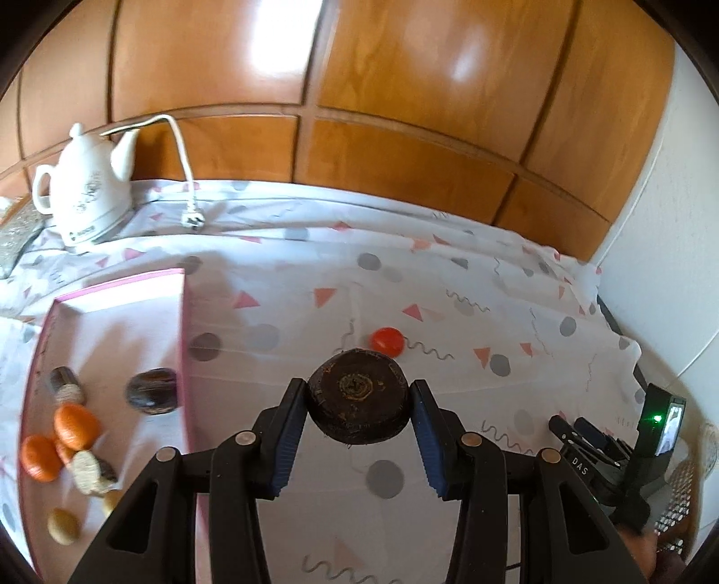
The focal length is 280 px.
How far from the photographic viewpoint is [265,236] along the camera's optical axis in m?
0.312

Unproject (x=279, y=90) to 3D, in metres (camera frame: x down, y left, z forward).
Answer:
(-0.323, 0.113, 0.293)

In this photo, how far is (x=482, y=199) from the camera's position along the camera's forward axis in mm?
445

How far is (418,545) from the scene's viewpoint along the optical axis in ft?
0.465

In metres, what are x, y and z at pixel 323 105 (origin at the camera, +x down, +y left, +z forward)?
(-0.305, 0.050, 0.319)

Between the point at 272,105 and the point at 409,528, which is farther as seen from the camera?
the point at 272,105

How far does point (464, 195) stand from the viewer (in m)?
0.440

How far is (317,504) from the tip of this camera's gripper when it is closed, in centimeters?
10.3

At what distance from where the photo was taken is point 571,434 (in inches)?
7.59

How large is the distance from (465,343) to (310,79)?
1.365 feet

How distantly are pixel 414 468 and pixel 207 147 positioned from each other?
0.507m

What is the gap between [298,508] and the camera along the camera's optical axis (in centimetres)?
14.9

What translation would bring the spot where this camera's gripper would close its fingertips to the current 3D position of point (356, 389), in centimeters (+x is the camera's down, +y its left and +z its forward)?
(-0.6, 0.0, -3.0)

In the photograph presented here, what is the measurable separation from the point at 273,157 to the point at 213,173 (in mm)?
110

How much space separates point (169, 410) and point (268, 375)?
0.291 feet

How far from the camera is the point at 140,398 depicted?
140 mm

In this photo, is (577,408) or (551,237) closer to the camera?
(577,408)

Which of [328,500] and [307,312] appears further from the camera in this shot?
[307,312]

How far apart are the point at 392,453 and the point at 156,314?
0.249 metres

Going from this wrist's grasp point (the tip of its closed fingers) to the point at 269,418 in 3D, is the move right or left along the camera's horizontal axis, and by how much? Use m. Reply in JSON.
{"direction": "left", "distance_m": 0.029}

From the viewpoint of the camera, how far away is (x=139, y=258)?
0.248 m

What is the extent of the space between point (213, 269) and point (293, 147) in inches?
9.33

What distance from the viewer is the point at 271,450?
0.067 m

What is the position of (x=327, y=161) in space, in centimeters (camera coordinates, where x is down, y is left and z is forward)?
(-24.0, 4.7, 39.0)

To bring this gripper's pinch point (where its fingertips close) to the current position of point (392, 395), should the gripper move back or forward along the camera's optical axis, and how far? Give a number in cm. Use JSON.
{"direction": "back", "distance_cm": 3.2}

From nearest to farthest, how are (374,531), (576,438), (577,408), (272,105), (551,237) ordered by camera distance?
1. (374,531)
2. (576,438)
3. (577,408)
4. (272,105)
5. (551,237)

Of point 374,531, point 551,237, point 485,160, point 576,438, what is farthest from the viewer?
point 551,237
